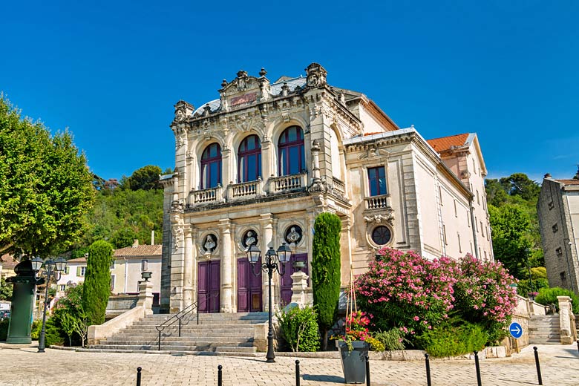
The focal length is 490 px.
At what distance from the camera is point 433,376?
1205cm

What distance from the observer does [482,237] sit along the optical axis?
36.3 m

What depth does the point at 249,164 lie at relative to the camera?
25.5 m

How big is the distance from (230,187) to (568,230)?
2437 centimetres

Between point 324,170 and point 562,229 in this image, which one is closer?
point 324,170

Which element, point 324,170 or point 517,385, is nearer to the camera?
point 517,385

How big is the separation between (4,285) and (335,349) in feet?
164

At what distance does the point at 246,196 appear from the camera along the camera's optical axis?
24375 mm

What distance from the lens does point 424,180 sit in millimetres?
25031

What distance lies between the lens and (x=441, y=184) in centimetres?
2795

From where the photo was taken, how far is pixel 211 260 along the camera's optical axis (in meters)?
24.8

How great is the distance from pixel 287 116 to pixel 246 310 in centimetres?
963

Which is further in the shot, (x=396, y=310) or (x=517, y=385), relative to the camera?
(x=396, y=310)

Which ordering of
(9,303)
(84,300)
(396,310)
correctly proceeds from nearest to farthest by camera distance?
(396,310), (84,300), (9,303)

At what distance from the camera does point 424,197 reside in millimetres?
24391

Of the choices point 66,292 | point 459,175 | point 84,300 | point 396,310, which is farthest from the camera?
point 459,175

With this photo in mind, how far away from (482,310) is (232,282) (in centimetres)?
1154

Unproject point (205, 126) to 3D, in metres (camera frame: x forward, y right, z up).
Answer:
(26.45, -4.49, 3.57)

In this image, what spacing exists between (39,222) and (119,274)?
35340mm

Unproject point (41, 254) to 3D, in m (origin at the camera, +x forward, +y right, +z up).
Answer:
(25.38, -12.79, -3.16)

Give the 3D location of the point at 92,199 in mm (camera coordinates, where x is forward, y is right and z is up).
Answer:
(26375, -10554, -338)

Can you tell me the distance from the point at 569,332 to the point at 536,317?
193 cm

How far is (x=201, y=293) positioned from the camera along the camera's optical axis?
2477 centimetres
